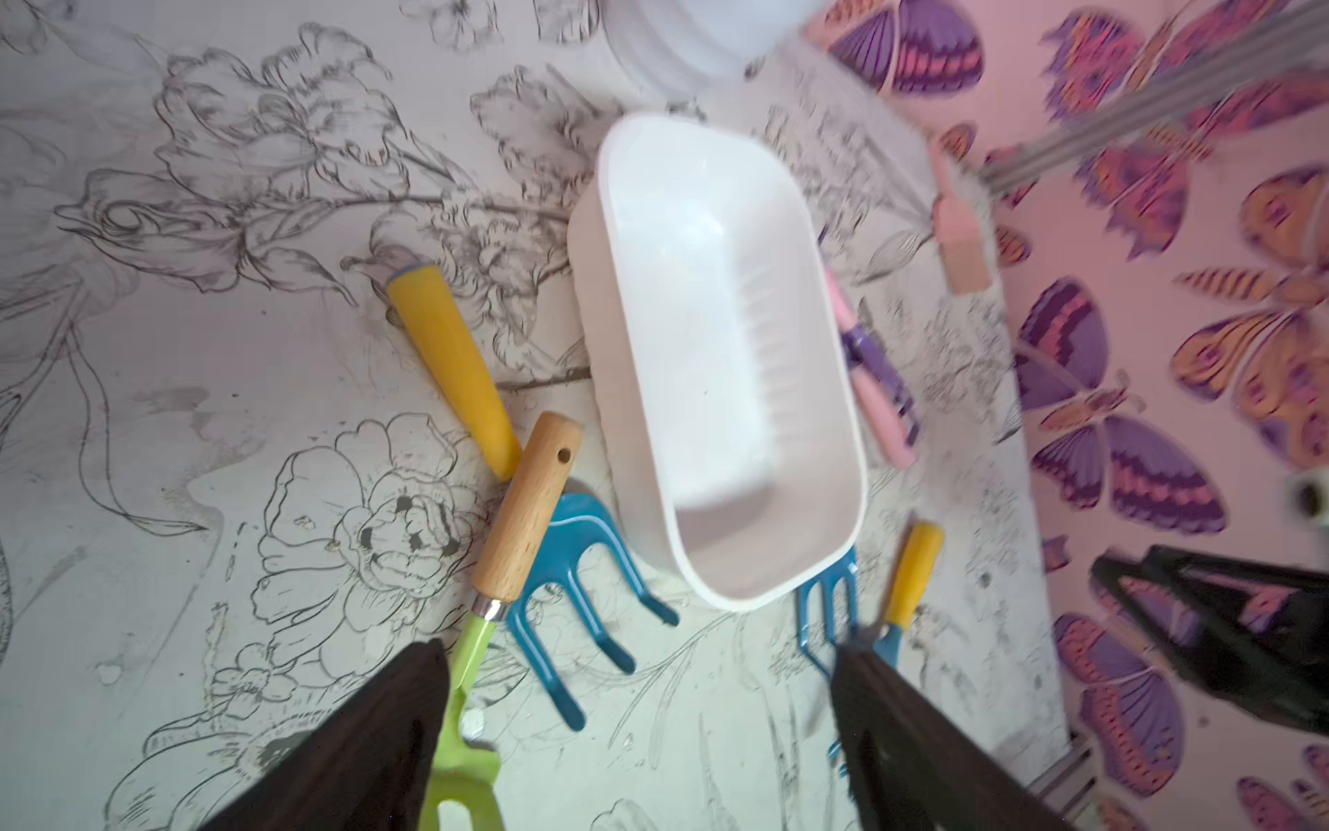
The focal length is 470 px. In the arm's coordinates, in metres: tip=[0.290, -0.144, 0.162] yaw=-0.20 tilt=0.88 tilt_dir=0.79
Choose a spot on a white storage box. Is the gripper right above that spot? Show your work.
White storage box: pixel (713, 341)
Where the gripper would land: (472, 594)
Gap right in the picture: about 0.156 m
Gap up in the picture: about 0.145 m
Picture right, in the arm's axes = (cos(yaw), sin(yaw)) = (cos(-0.20), sin(-0.20)) = (0.980, -0.199)
Picture up, in the arm's axes = (-sin(yaw), cos(yaw)) = (0.199, 0.980)
Move = gap right * picture right + gap up * picture up = 0.156 * (0.980, -0.199) + 0.145 * (0.199, 0.980) = (0.182, 0.111) m
Goal = tip + move = (0.290, -0.144) + (0.182, 0.111) = (0.472, -0.033) m
Distance to move = sqrt(0.182^2 + 0.111^2) = 0.213 m
Lined up (within 0.02 m)? 0.213 >= 0.02, so no
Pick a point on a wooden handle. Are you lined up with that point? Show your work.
Wooden handle: pixel (519, 529)
Where the gripper would land: (472, 594)
Gap right in the picture: about 0.014 m
Gap up in the picture: about 0.025 m
Picture right, in the arm's axes = (cos(yaw), sin(yaw)) = (cos(-0.20), sin(-0.20)) = (0.980, -0.199)
Picture up, in the arm's axes = (-sin(yaw), cos(yaw)) = (0.199, 0.980)
Move = gap right * picture right + gap up * picture up = 0.014 * (0.980, -0.199) + 0.025 * (0.199, 0.980) = (0.019, 0.022) m
Goal = tip + move = (0.290, -0.144) + (0.019, 0.022) = (0.309, -0.122) m
Distance to move = sqrt(0.019^2 + 0.022^2) = 0.029 m
Lined up (within 0.02 m)? 0.029 >= 0.02, so no
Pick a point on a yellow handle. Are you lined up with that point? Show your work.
Yellow handle: pixel (417, 289)
Where the gripper would land: (472, 594)
Gap right in the picture: about -0.034 m
Gap up in the picture: about 0.123 m
Picture right, in the arm's axes = (cos(yaw), sin(yaw)) = (cos(-0.20), sin(-0.20)) = (0.980, -0.199)
Picture up, in the arm's axes = (-sin(yaw), cos(yaw)) = (0.199, 0.980)
Move = gap right * picture right + gap up * picture up = -0.034 * (0.980, -0.199) + 0.123 * (0.199, 0.980) = (-0.009, 0.127) m
Goal = tip + move = (0.290, -0.144) + (-0.009, 0.127) = (0.281, -0.017) m
Distance to move = sqrt((-0.009)^2 + 0.127^2) = 0.127 m
Lined up (within 0.02 m)? 0.127 >= 0.02, so no
